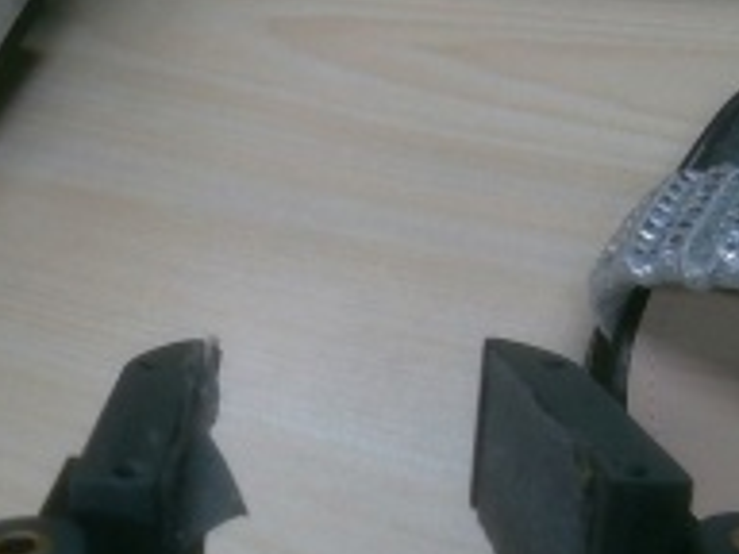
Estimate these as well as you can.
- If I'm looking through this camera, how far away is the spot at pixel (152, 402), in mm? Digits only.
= 86
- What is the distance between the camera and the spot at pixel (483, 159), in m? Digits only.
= 0.214
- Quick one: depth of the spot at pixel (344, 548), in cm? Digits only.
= 17.0
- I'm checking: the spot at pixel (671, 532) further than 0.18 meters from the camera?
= No.
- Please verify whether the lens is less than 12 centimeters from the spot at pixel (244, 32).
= No.
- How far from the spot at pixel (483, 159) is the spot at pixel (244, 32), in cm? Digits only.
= 8.3
